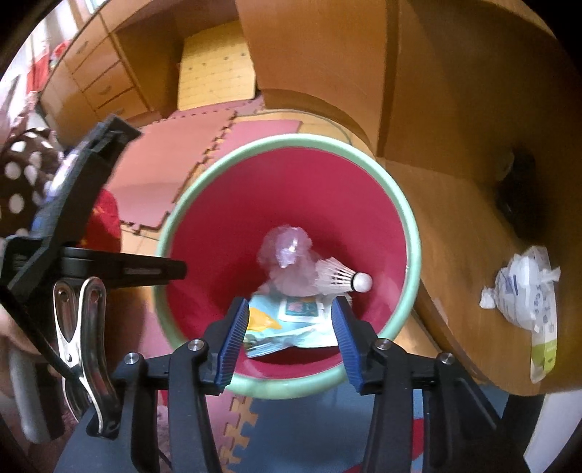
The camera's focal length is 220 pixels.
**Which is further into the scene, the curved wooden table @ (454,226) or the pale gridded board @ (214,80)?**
the pale gridded board

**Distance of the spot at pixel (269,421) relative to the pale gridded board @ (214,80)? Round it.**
48 inches

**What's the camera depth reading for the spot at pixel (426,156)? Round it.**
13 inches

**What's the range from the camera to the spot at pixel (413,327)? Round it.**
14 inches

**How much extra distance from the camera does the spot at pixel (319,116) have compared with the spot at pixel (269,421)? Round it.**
14 inches

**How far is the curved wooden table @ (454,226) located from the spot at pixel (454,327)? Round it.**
6 inches

